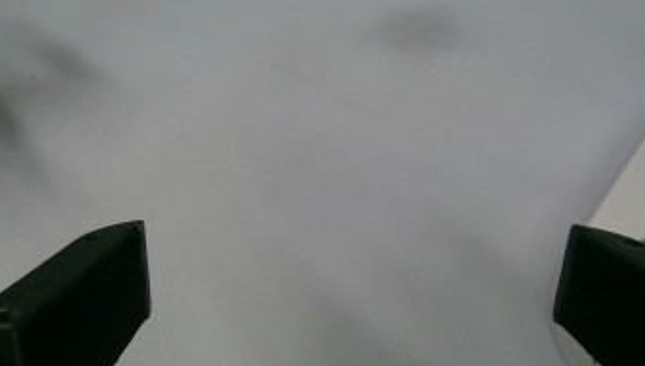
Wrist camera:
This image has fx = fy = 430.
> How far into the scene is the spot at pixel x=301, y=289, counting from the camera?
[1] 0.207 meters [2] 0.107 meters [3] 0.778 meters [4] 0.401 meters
[1] 0.207 meters
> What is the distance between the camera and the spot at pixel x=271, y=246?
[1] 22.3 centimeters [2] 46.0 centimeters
[1] 22.3 centimeters
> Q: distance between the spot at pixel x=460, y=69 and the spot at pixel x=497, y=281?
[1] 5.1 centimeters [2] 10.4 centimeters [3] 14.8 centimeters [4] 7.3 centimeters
[3] 14.8 centimeters
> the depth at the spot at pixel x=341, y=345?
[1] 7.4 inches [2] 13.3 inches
[1] 7.4 inches
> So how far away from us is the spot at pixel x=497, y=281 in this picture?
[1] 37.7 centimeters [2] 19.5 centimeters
[2] 19.5 centimeters
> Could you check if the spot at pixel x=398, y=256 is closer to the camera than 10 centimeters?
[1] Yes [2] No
[2] No
